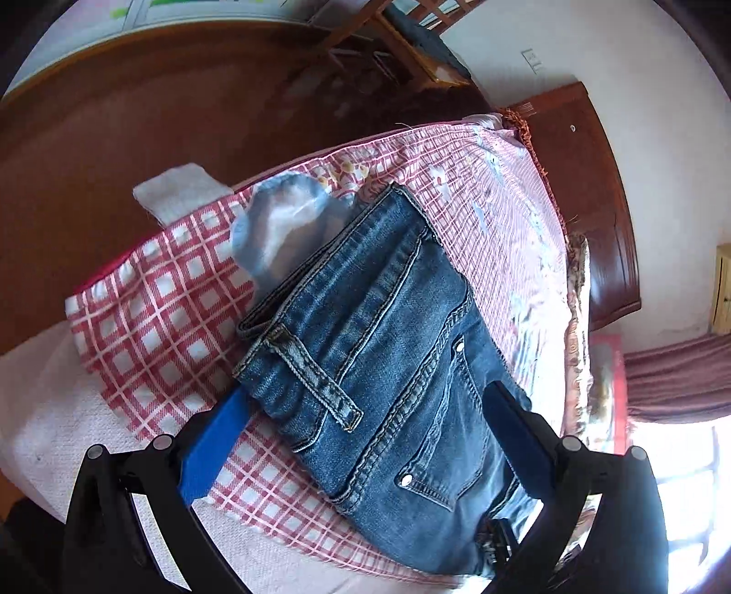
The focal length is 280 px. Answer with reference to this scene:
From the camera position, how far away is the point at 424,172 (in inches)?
8.89

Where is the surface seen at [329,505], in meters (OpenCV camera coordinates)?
(-0.020, 0.113, 0.131)

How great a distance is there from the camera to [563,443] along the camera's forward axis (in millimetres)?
60

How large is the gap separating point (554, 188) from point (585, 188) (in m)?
0.227

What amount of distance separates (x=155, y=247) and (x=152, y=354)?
0.040 meters

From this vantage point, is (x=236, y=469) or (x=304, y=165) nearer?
(x=236, y=469)

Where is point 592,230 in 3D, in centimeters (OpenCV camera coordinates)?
(149.0, -49.9, 134.3)

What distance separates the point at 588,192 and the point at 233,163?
187.2 cm

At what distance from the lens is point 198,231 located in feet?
0.317

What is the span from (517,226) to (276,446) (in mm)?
580

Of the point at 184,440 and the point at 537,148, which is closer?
the point at 184,440

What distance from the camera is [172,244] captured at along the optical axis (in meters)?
0.088

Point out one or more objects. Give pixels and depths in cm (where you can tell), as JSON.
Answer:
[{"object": "blue denim pants", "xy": [389, 347]}, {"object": "bed", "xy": [150, 315], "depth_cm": 8.3}]

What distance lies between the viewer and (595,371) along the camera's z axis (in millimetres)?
1424

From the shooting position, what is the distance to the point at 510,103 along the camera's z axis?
1.185 m

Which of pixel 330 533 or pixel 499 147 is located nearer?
pixel 330 533

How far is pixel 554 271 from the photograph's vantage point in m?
0.893

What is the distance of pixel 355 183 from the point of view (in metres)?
0.162
